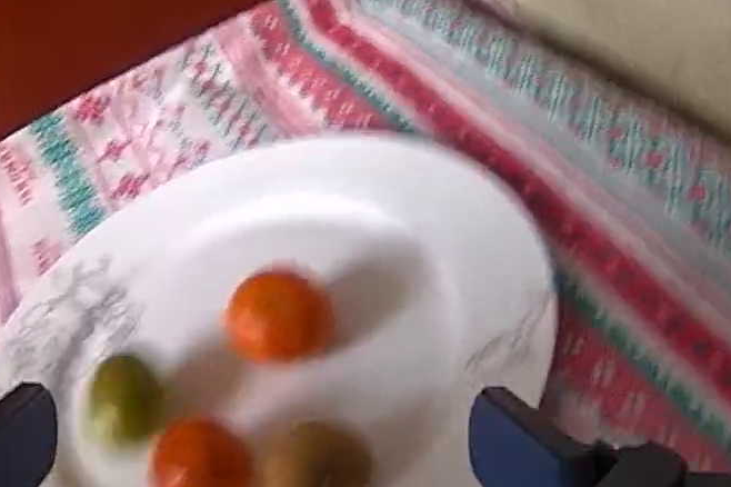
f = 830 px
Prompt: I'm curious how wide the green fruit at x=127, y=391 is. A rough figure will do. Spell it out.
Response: twenty-four millimetres

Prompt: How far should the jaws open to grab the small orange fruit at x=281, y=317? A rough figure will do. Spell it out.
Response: thirty-four millimetres

